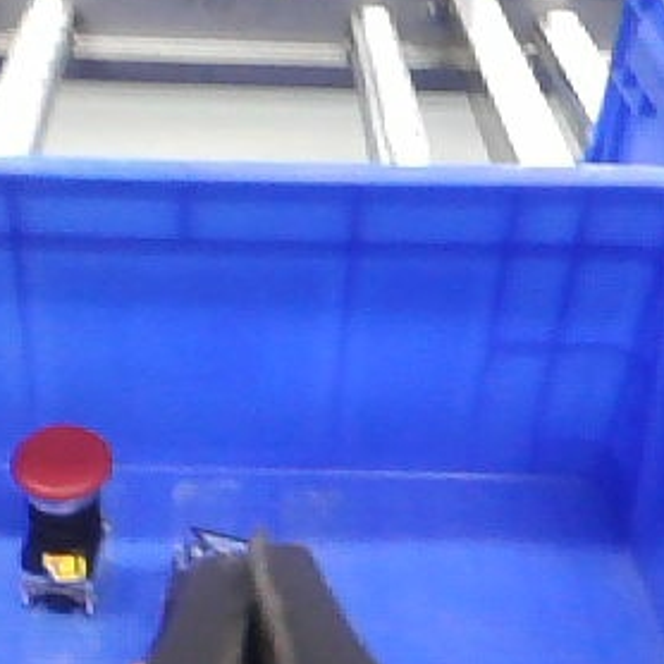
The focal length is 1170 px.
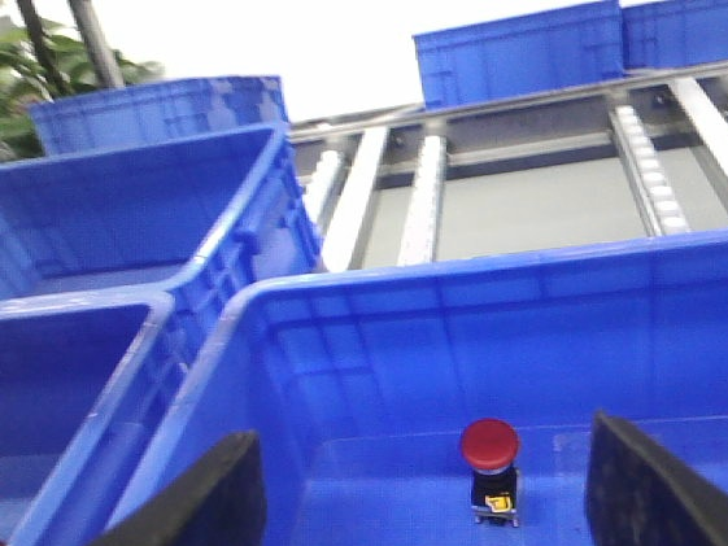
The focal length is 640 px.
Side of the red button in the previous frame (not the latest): left.
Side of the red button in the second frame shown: right.
